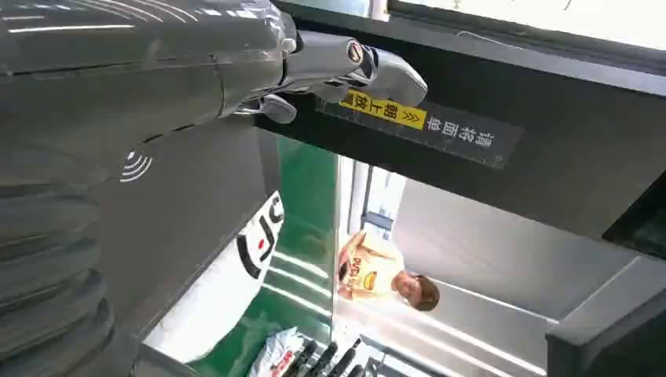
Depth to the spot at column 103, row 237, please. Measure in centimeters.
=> 29.0 centimeters, roughly.
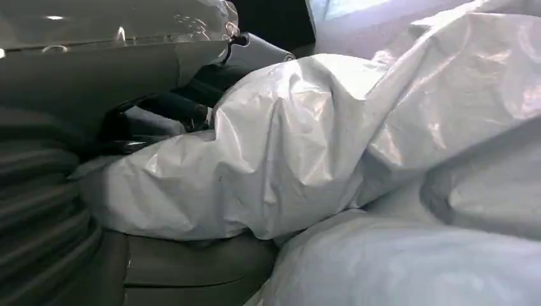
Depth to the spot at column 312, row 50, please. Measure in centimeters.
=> 25.1 centimeters, roughly.
